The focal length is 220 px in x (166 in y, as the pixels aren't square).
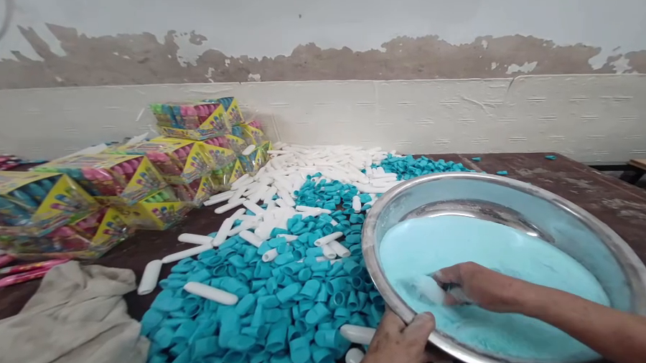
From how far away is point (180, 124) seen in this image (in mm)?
647

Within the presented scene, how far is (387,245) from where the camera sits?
1.296 ft

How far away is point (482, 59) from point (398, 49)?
11.35 inches

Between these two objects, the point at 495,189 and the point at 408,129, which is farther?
the point at 408,129

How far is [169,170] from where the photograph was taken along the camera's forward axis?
0.605m

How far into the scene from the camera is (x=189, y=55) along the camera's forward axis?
0.790 meters

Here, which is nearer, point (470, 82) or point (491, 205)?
point (491, 205)

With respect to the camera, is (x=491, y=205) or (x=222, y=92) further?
(x=222, y=92)

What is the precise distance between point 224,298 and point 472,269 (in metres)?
0.364

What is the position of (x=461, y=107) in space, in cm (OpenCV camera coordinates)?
(53.7, -37.7, 77.9)

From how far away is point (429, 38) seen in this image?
64.0 cm

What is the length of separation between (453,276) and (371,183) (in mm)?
432

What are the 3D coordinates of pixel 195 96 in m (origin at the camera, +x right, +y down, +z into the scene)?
(-0.465, -0.423, 0.914)

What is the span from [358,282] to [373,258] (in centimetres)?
7.7

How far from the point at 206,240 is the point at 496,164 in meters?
1.008

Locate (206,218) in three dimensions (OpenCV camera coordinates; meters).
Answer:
(-0.295, 0.127, 0.652)

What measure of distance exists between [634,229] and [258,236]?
863 mm

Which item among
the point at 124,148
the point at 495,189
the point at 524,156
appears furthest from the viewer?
the point at 524,156

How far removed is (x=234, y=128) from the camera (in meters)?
0.807

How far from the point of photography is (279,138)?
959mm

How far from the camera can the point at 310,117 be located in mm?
890

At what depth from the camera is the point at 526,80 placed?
68.0 cm

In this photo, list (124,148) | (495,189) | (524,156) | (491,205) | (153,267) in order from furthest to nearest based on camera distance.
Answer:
(524,156)
(124,148)
(153,267)
(491,205)
(495,189)
